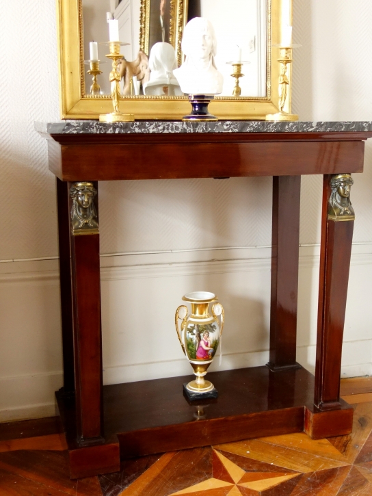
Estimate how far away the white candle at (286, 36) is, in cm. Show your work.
Edges: (287, 24), (285, 47)
Physical span ≈ 7.4 cm
Span in pixels = √((287 − 285)² + (47 − 24)²) = 23 px
Focal length ≈ 550 px
Depth = focal length × physical span / span in pixels = 550 × 7.4 / 23 = 177.0 cm
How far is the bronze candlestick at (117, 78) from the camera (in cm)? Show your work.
Edges: (112, 41), (116, 122)
Physical span ≈ 23.6 cm
Span in pixels = √((116 − 112)² + (122 − 41)²) = 81 px
Depth = focal length × physical span / span in pixels = 550 × 23.6 / 81 = 160.2 cm
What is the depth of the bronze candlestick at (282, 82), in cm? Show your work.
Edges: (279, 47), (283, 121)
Physical span ≈ 25.0 cm
Span in pixels = √((283 − 279)² + (121 − 47)²) = 74 px
Depth = focal length × physical span / span in pixels = 550 × 25.0 / 74 = 185.8 cm
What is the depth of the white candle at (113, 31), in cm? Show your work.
Edges: (113, 19), (113, 41)
Physical span ≈ 6.4 cm
Span in pixels = 41 − 19 = 22 px
Depth = focal length × physical span / span in pixels = 550 × 6.4 / 22 = 160.0 cm
